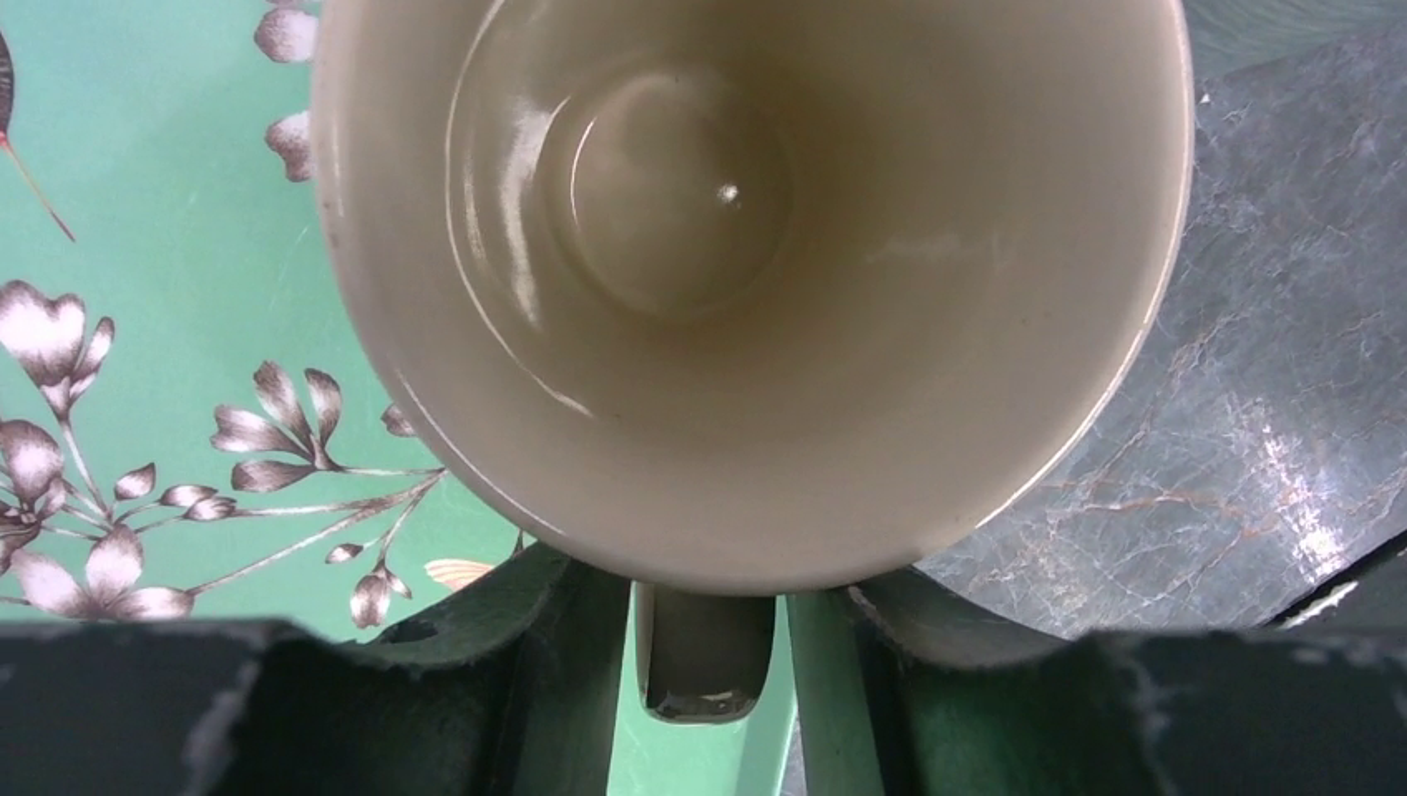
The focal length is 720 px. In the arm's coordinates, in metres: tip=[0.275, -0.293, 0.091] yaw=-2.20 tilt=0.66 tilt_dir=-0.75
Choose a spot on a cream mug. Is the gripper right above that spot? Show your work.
Cream mug: pixel (754, 239)
Going straight down, the gripper lands at: (684, 403)
Offset right in the picture ≈ 0.013 m
Offset up in the picture ≈ 0.050 m
Picture right, in the arm's axes = (cos(yaw), sin(yaw)) = (cos(-2.20), sin(-2.20)) = (-0.589, -0.808)
Picture up, in the arm's axes = (-sin(yaw), cos(yaw)) = (0.808, -0.589)
Move = offset right × picture right + offset up × picture up = 0.013 × (-0.589, -0.808) + 0.050 × (0.808, -0.589) = (0.033, -0.040) m
New position = tip + move = (0.275, -0.293) + (0.033, -0.040) = (0.308, -0.333) m
Distance to move = √(0.033² + (-0.040)²) = 0.052 m
Lined up (within 0.02 m)? 0.052 ≥ 0.02, so no
